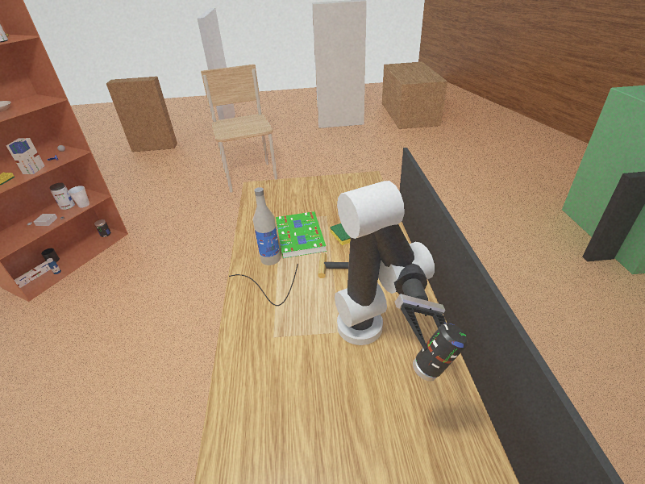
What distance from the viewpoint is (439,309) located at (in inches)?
34.45

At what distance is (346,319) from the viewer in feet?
3.527

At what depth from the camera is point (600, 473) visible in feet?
2.409

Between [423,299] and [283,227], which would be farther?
[283,227]

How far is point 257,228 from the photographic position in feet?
4.311

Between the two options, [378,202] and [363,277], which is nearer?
[378,202]

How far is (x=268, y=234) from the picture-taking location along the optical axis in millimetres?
1324

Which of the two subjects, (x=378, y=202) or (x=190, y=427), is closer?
(x=378, y=202)

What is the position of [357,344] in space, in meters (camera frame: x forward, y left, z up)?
(1.104, -0.103, -0.301)

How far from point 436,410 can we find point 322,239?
737 mm

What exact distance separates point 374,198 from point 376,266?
8.10 inches

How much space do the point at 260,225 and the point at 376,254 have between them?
0.524 m

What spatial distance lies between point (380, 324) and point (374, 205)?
454mm

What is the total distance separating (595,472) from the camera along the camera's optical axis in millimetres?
747

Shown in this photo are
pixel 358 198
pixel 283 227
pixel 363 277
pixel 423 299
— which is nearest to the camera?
pixel 358 198

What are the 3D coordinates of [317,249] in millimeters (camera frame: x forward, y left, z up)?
(1447, 20, -29)

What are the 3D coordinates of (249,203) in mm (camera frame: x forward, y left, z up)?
(1765, 341, 179)

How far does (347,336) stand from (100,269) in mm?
1978

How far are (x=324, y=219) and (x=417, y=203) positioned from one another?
457 mm

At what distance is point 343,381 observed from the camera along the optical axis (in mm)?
1017

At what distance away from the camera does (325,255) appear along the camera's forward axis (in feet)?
4.603

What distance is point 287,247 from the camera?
4.745 ft

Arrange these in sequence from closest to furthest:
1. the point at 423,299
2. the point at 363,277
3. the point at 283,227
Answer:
1. the point at 423,299
2. the point at 363,277
3. the point at 283,227
